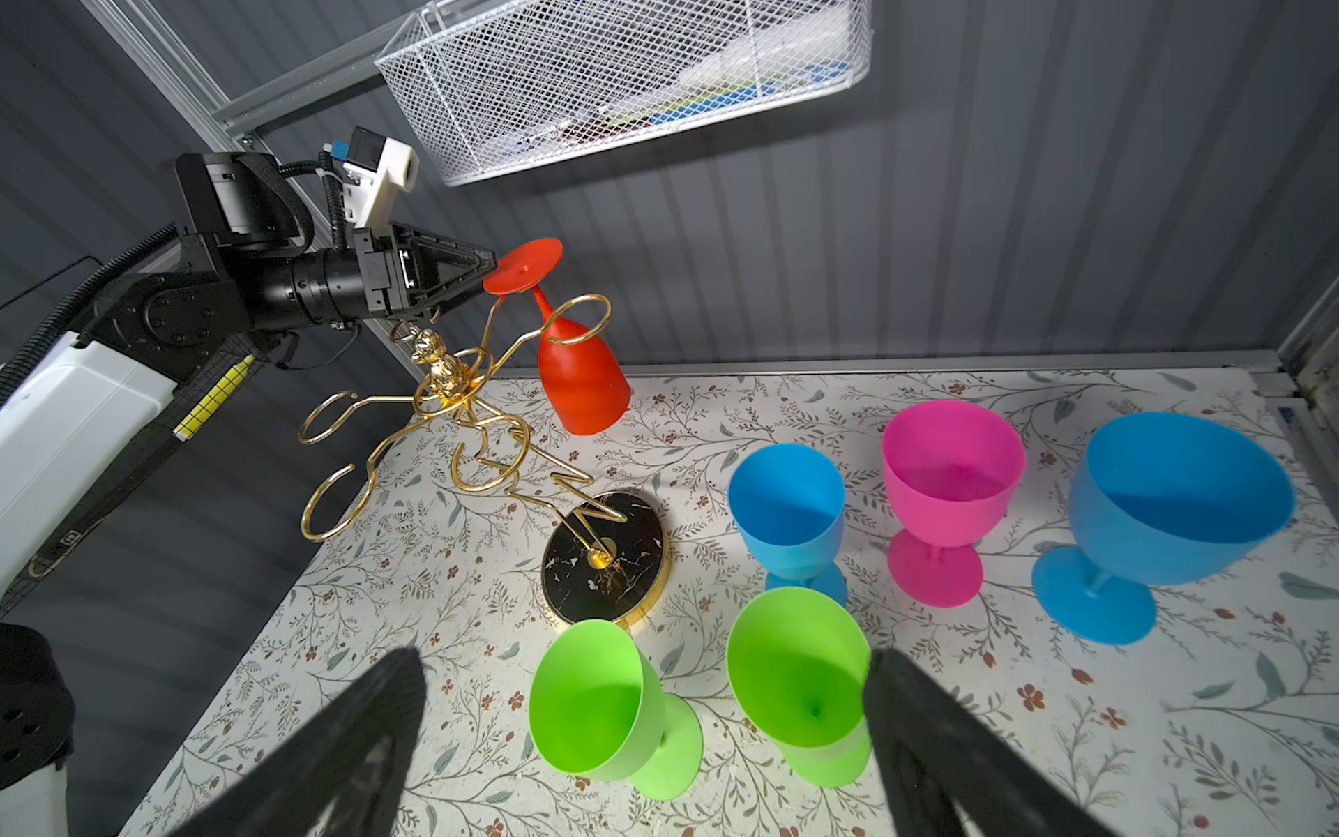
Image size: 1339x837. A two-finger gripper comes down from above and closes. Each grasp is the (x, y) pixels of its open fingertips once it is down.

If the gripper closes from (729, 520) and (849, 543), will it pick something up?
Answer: Yes

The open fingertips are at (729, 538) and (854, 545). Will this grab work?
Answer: Yes

